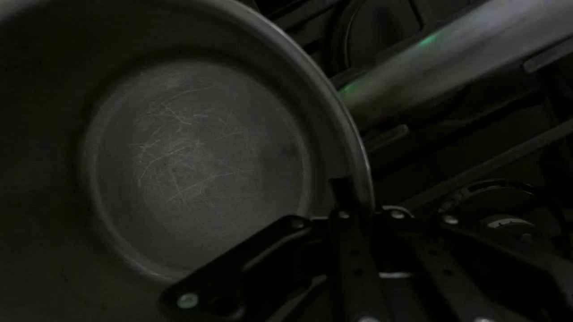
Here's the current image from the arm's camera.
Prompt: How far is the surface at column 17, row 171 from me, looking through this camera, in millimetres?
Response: About 186 millimetres

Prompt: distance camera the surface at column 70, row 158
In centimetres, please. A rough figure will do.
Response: About 21 centimetres

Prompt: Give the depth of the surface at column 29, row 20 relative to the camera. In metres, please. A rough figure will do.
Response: About 0.14 metres

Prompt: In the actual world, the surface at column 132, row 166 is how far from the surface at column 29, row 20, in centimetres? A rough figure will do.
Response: About 10 centimetres

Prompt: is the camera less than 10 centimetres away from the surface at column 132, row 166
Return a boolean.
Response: False

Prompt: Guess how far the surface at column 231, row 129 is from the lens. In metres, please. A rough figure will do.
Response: About 0.22 metres

